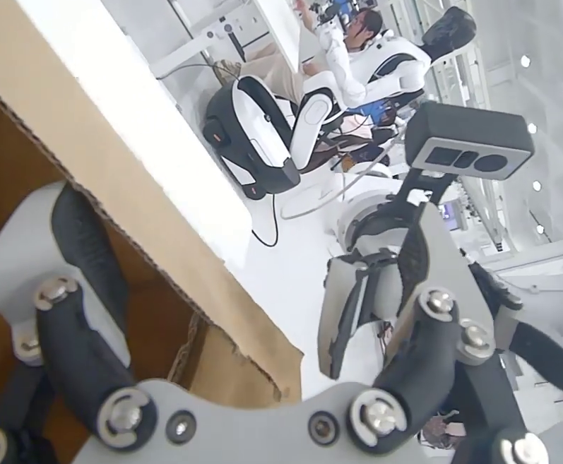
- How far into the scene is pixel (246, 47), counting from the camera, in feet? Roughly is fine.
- 9 ft.
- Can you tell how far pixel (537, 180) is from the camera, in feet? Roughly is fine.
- 21 ft.
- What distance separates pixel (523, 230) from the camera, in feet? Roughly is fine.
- 21 ft.
